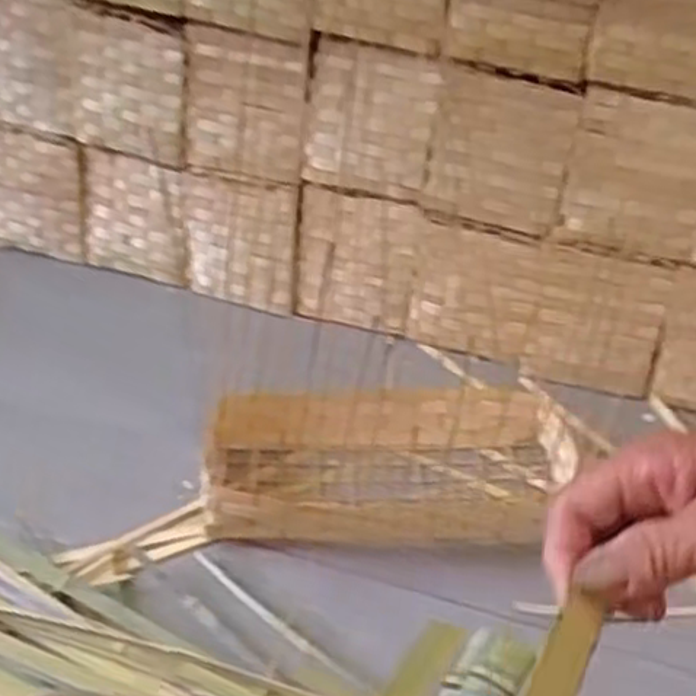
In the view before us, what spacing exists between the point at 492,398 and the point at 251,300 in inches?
17.59

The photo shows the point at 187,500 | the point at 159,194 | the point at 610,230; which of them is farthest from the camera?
the point at 159,194

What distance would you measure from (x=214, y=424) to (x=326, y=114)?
1.641 feet

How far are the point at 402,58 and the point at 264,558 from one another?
0.715 meters

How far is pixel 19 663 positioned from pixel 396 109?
873 millimetres

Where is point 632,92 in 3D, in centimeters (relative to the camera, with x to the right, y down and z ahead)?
(37.0, -33.2, 124.3)

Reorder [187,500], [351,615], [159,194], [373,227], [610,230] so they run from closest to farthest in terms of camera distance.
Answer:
[351,615] < [187,500] < [610,230] < [373,227] < [159,194]

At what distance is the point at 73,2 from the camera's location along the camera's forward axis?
154.0cm

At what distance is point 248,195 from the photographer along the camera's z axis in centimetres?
147.1

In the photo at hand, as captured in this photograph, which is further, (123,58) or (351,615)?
(123,58)

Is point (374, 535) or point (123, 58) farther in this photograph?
point (123, 58)

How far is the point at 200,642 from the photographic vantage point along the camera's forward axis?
3.125 ft

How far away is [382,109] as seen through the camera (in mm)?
1387

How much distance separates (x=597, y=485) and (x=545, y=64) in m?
1.001

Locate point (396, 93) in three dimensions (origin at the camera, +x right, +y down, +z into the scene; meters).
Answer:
(0.070, -0.362, 1.369)

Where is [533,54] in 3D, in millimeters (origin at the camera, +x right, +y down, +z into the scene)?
(248, -392, 1281)

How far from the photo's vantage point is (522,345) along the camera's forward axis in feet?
4.638

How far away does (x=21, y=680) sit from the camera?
0.898 m

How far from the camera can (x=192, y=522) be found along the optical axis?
1.083 metres

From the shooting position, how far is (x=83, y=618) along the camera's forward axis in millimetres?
945

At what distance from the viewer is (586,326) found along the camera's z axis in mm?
1330

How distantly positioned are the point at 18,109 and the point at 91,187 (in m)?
0.174

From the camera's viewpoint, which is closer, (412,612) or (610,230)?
(412,612)
